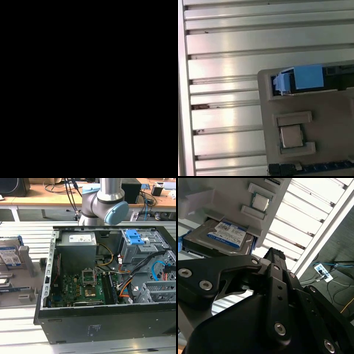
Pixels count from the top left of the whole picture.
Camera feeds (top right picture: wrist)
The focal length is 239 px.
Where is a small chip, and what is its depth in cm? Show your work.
Position in the image: (291, 136)
Endpoints: (290, 125), (293, 147)
Size in pixels = √((293 − 290)² + (147 − 125)²) = 22 px
True size ≈ 3.3 cm
Distance = focal length × true size ÷ size in pixels = 239 × 3.3 ÷ 22 = 35.8 cm
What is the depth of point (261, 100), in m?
0.370
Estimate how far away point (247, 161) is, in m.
0.374
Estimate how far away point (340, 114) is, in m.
0.372
